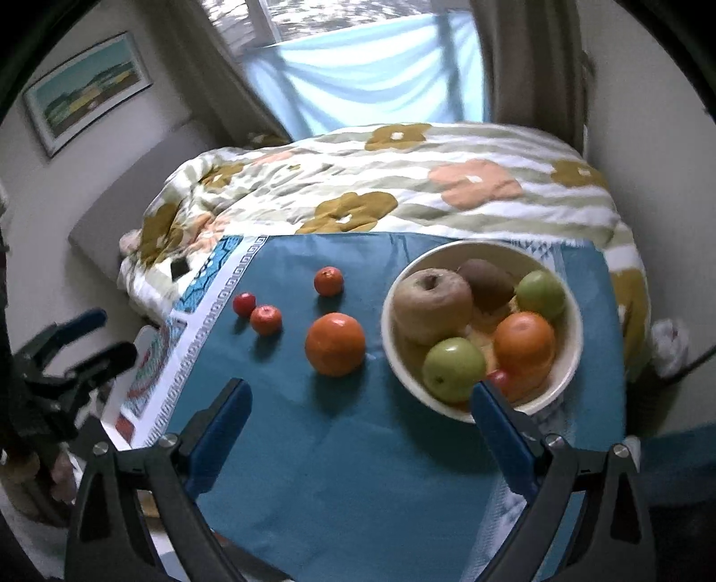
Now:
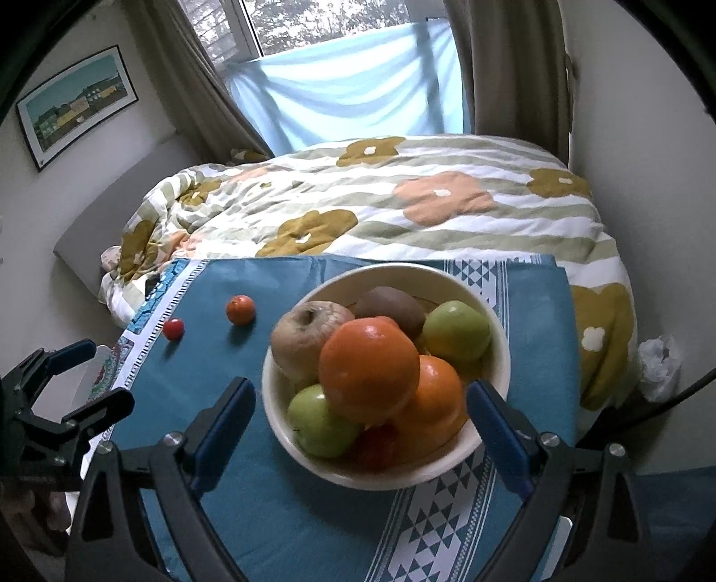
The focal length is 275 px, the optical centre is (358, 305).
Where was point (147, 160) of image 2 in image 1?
[164, 144]
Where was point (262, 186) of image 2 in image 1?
[290, 168]
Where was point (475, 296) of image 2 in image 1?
[548, 269]
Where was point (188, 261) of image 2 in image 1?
[241, 238]
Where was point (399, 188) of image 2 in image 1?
[433, 173]
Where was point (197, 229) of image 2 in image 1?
[222, 211]
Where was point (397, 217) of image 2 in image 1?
[435, 201]
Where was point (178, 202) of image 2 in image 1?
[200, 185]
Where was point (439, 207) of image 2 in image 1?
[473, 193]
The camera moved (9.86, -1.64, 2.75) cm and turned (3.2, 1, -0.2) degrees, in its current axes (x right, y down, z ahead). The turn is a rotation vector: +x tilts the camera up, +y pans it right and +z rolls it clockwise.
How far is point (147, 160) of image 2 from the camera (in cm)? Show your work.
Same point in image 1: (164, 144)
Lens distortion: too large to triangulate
Estimated depth ≈ 107.3 cm
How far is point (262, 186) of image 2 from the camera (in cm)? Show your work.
Same point in image 1: (290, 168)
Lens distortion: too large to triangulate
Estimated depth ≈ 101.7 cm
